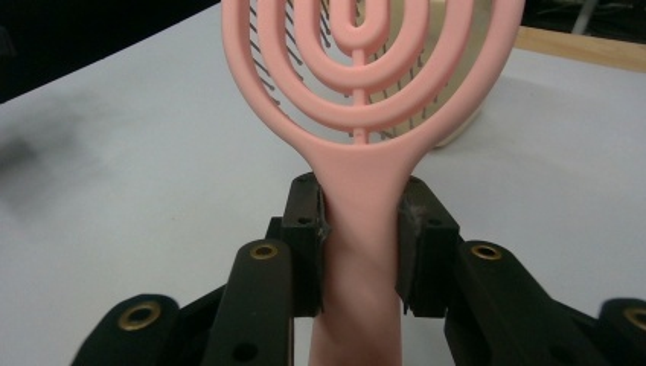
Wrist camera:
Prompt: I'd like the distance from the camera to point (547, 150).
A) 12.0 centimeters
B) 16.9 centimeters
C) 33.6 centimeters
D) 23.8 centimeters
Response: D)

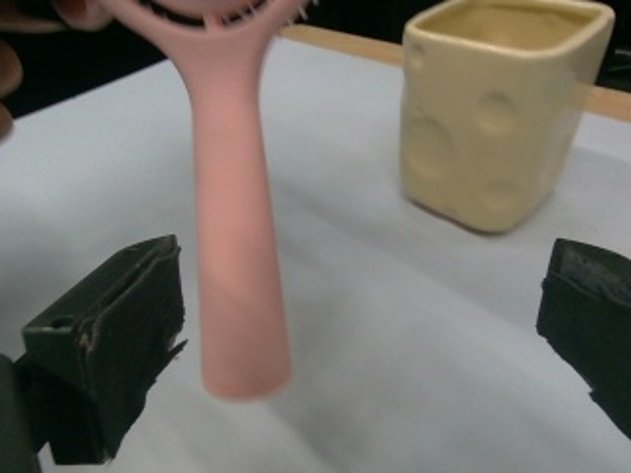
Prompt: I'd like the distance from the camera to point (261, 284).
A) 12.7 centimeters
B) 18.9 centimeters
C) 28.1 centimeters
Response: A)

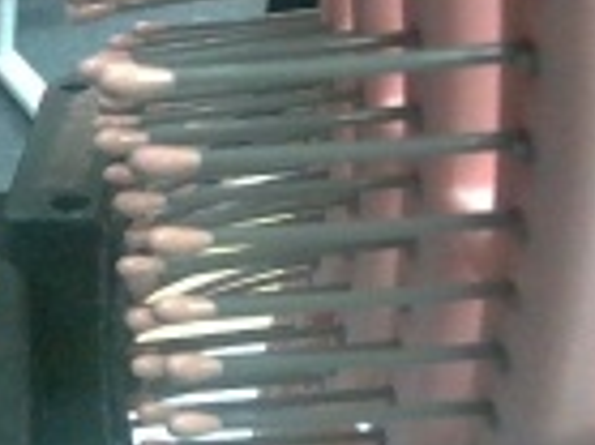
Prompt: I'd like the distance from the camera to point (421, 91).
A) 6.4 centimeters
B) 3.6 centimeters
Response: A)

